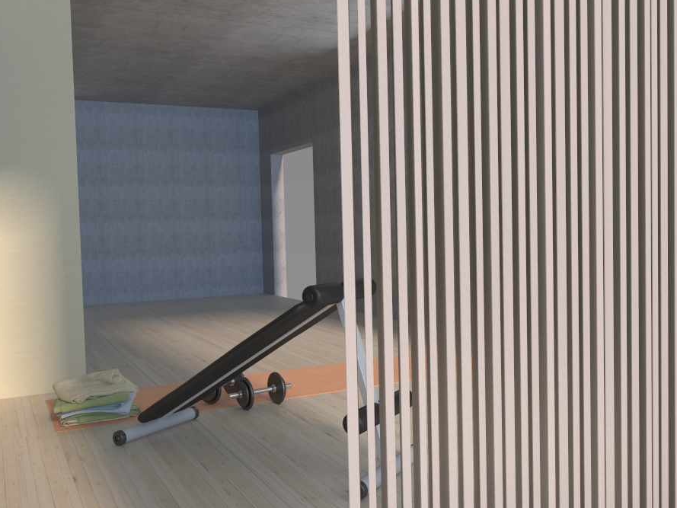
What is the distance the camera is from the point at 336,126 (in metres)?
7.96

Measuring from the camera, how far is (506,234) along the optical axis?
112 centimetres

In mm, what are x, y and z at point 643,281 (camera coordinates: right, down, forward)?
(572, 52, 1280)

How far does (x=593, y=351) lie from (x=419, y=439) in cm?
40

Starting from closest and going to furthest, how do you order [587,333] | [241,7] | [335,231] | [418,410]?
[418,410], [587,333], [241,7], [335,231]

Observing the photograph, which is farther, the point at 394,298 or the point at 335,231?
the point at 335,231

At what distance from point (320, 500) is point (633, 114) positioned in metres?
1.70

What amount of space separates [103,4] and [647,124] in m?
5.01

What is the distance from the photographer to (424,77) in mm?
1041

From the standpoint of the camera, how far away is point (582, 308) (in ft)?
3.96

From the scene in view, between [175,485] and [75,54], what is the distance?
5485 mm

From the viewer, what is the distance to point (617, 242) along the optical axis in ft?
4.11

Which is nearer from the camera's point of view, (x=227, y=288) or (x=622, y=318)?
(x=622, y=318)

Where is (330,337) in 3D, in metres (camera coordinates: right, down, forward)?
(-0.07, 0.73, 5.95)

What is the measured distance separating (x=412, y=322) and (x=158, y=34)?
227 inches

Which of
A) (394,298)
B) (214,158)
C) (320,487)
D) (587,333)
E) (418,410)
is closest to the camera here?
(418,410)

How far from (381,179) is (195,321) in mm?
6414

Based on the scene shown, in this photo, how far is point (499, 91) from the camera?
1.11 metres

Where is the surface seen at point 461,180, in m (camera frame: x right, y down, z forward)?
(0.20, -0.12, 1.08)

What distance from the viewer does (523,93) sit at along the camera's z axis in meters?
1.12

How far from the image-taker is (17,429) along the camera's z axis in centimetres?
330

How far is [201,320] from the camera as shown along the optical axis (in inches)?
287

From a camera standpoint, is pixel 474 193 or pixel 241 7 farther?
pixel 241 7
